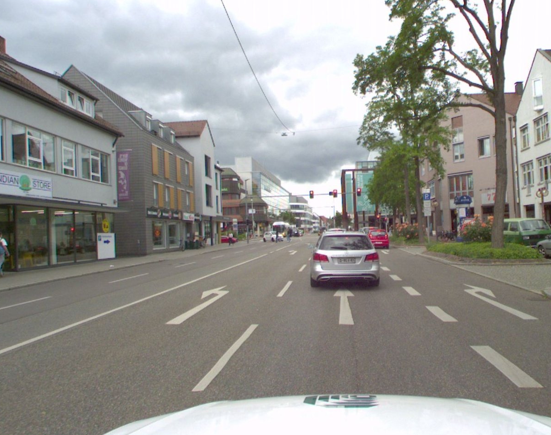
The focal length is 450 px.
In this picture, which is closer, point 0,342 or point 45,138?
point 0,342

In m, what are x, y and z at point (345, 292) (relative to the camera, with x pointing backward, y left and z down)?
(-10.43, -1.71, 1.76)

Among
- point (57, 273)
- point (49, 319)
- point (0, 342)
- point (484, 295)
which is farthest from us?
point (57, 273)

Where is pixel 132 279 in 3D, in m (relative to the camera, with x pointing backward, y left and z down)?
(-16.41, 4.91, 2.15)

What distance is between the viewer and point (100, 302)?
414 inches

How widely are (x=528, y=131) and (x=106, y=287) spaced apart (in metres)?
37.7

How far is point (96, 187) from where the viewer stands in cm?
2774

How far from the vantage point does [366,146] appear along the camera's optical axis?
43.9 metres

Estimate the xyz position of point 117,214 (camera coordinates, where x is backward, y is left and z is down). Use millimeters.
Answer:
(-33843, 11094, -206)

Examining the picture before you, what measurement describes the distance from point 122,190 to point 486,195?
36.1m

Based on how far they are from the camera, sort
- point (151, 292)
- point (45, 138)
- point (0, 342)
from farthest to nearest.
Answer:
point (45, 138), point (151, 292), point (0, 342)

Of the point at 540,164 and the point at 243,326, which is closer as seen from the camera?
the point at 243,326

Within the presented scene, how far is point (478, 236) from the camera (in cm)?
2034

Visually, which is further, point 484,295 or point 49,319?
point 484,295

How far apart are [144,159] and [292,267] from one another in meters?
19.6

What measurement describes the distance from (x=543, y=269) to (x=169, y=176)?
100 ft

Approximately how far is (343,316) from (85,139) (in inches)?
916

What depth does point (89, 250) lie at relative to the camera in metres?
27.7

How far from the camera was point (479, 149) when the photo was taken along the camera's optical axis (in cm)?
4653

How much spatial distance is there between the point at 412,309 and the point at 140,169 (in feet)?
94.8

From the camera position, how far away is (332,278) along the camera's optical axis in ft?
35.2

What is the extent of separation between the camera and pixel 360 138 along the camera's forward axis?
42314 mm

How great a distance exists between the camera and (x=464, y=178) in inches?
1898
